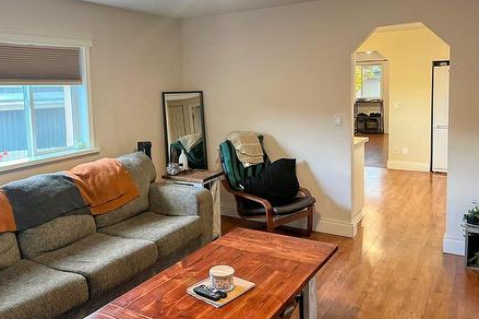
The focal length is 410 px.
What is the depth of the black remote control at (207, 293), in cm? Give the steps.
Opposite edges: (194, 287), (221, 297)
Actual size across the line of sight ≈ 13.8 cm
Apparent size = √((221 − 194)² + (297 − 287)²) = 29 px
Distance from the camera = focal length × actual size ÷ apparent size = 410 × 13.8 ÷ 29 = 195.1 cm
